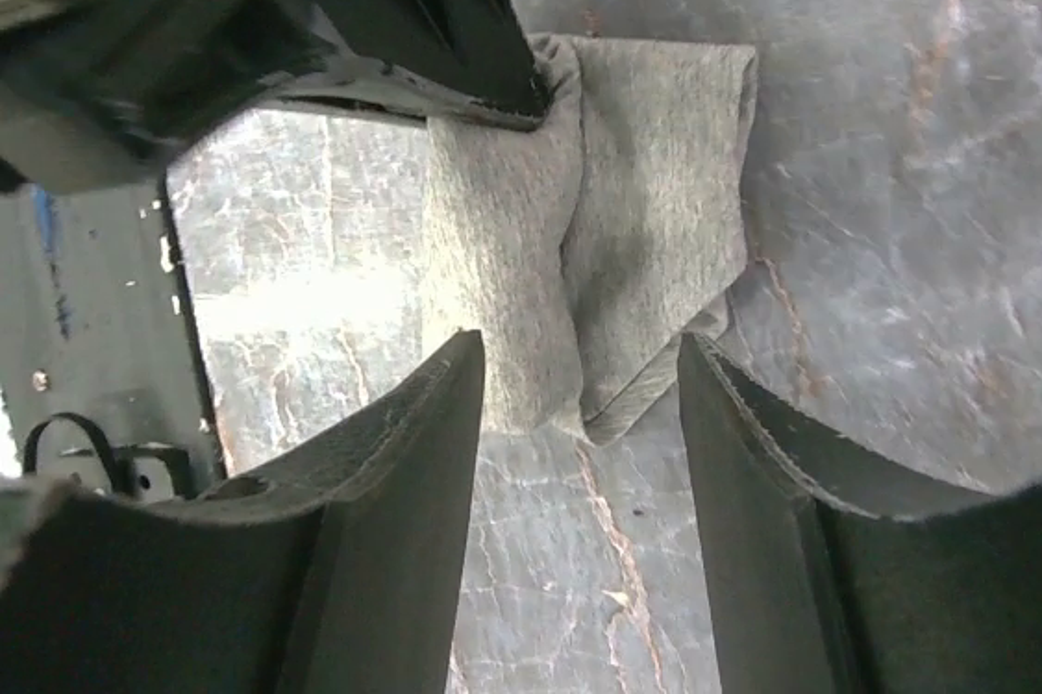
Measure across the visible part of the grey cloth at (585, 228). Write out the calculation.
True size ≈ 10.6 cm
Opposite edges: (576, 434), (594, 39)
Size in pixels = √((594 − 576)² + (434 − 39)²) = 395 px
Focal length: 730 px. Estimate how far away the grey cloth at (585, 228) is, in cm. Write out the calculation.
Distance = focal length × true size / size in pixels = 730 × 10.6 / 395 = 19.6 cm
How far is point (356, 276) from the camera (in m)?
0.23
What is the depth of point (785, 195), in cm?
17.7
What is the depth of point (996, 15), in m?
0.15
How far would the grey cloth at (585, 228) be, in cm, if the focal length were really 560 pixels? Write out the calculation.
Distance = focal length × true size / size in pixels = 560 × 10.6 / 395 = 15.0 cm
